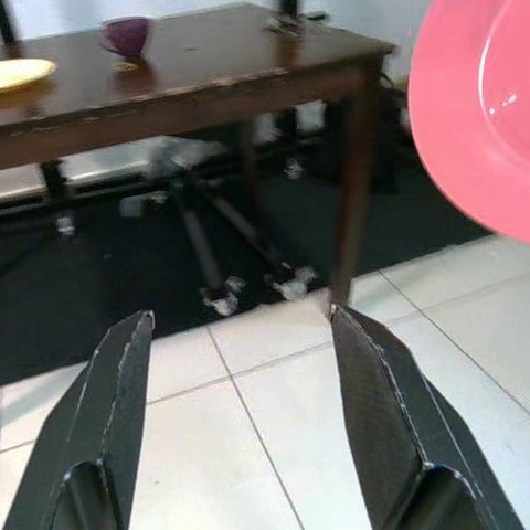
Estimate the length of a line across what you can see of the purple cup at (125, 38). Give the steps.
Real size ≈ 7.6 cm
Edge pixels: (105, 38), (147, 38)
Apparent size = 147 - 105 = 42 px
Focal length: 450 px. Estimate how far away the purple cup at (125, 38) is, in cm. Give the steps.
Distance = focal length * real size / apparent size = 450 * 7.6 / 42 = 81.4 cm
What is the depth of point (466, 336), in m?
1.069
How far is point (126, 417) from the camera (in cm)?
8.4
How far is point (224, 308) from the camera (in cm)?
118.3
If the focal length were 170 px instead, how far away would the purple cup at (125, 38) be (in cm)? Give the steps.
Distance = focal length * real size / apparent size = 170 * 7.6 / 42 = 30.8 cm
